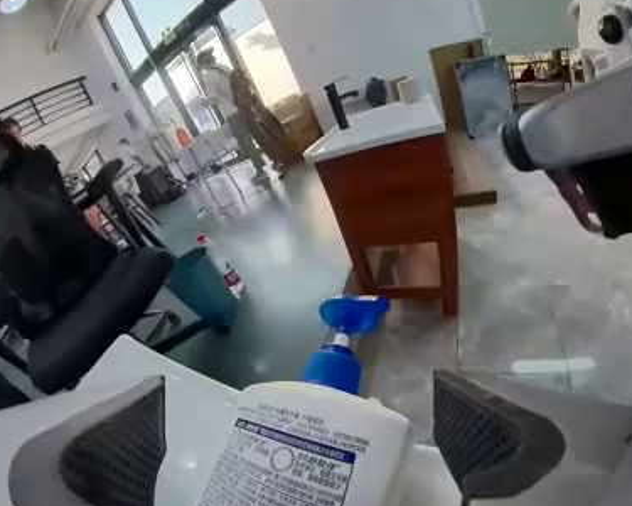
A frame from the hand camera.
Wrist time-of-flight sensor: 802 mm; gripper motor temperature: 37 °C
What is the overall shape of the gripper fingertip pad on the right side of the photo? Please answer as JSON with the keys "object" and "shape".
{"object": "right gripper fingertip pad", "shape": "tapered wedge"}

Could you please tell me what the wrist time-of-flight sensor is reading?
It reads 802 mm.

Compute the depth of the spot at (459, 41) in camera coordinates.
It's 7.7 ft away.

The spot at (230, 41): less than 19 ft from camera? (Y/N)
Y

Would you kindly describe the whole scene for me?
The view shows a robot gripper's two dark fingers on either side of a dispenser in a bright indoor space with large windows. A black office chair is on the left, and a wooden cabinet with a white sink top and a black faucet stands in the middle. A person is standing near the windows in the background, and part of a white robot arm is visible at the upper right.

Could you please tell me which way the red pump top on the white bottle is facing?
The pump top on the white bottle is actually blue, not red.

